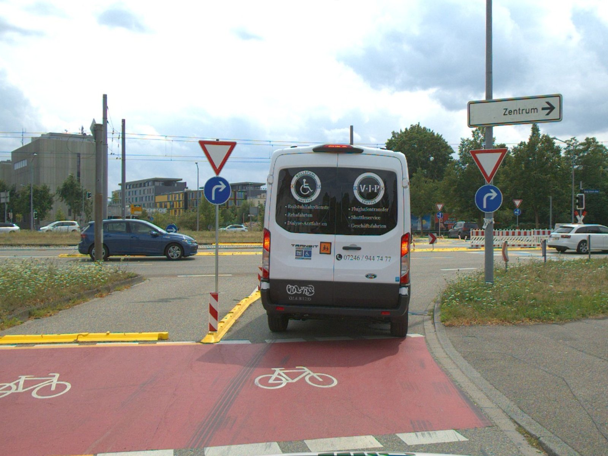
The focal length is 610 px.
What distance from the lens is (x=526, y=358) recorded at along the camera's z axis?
7051 mm

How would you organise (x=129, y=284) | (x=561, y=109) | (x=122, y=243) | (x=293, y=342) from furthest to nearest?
(x=122, y=243), (x=129, y=284), (x=561, y=109), (x=293, y=342)

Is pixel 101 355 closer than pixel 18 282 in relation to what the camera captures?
Yes

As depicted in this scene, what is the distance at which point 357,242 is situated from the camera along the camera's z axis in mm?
7646

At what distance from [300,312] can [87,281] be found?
23.0ft

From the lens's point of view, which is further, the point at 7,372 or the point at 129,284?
the point at 129,284

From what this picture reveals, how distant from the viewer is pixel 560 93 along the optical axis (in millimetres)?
12620

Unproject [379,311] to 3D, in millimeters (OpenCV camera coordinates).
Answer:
(928, 971, 7504)

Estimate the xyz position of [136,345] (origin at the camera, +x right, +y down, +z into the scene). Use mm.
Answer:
(-2080, 1402, 7766)

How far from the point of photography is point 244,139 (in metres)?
13.6

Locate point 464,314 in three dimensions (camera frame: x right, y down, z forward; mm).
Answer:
(2643, 1363, 9991)

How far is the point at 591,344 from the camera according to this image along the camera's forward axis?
306 inches

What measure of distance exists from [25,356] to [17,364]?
1.45ft

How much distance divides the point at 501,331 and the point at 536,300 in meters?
2.02

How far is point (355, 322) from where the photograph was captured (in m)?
9.20

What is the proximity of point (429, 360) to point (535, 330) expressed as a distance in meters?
2.75

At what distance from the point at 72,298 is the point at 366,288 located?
627 cm

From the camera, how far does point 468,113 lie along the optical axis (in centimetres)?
1354

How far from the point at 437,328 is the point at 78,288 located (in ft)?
23.2

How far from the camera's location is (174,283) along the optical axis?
1535 centimetres

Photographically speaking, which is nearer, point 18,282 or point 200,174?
point 18,282

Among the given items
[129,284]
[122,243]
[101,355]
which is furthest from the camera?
[122,243]

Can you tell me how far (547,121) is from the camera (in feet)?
42.4
